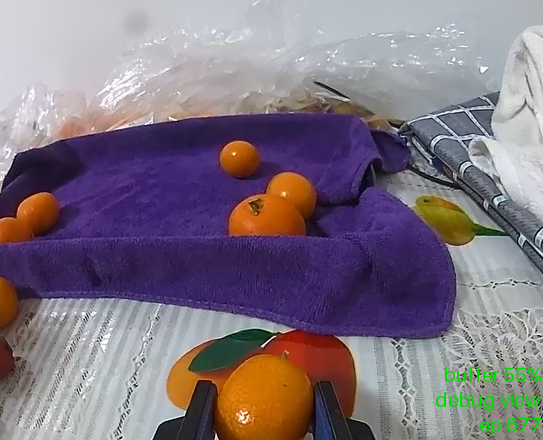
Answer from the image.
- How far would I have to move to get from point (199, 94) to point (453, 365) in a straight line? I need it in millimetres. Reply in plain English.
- That's roughly 355 mm.
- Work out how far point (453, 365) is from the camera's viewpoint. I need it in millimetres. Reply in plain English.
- That's 138 mm.
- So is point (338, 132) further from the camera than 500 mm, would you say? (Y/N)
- N
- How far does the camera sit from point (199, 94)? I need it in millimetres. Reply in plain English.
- Depth: 379 mm.
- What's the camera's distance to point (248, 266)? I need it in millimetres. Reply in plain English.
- Close to 168 mm.
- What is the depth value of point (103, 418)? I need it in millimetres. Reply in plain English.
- 128 mm from the camera.
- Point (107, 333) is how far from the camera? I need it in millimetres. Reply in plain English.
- 171 mm, roughly.
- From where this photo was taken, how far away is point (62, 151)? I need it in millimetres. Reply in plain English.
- Roughly 351 mm.
